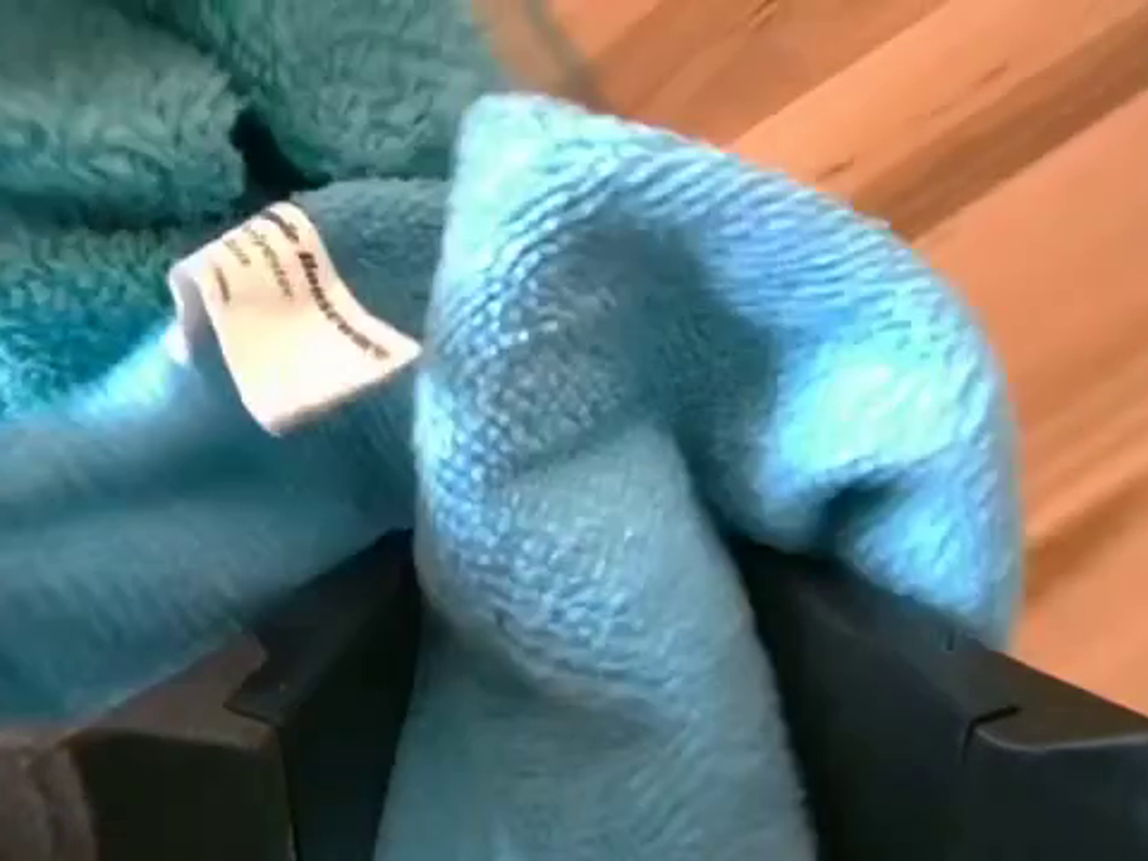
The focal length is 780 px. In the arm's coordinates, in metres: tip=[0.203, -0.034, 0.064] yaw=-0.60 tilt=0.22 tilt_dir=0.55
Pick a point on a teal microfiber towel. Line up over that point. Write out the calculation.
Teal microfiber towel: at (704, 371)
Where the gripper would land: (586, 572)
Gap right in the picture ≈ 0.010 m
Gap up in the picture ≈ 0.030 m
Picture right, in the arm's axes = (cos(yaw), sin(yaw)) = (cos(-0.60), sin(-0.60)) = (0.825, -0.565)
Picture up, in the arm's axes = (-sin(yaw), cos(yaw)) = (0.565, 0.825)
Move = gap right × picture right + gap up × picture up = 0.010 × (0.825, -0.565) + 0.030 × (0.565, 0.825) = (0.025, 0.019) m
New position = tip + move = (0.203, -0.034) + (0.025, 0.019) = (0.228, -0.015) m
Distance to move = √(0.025² + 0.019²) = 0.031 m
Lined up before the move (within 0.02 m)? 0.031 ≥ 0.02, so no
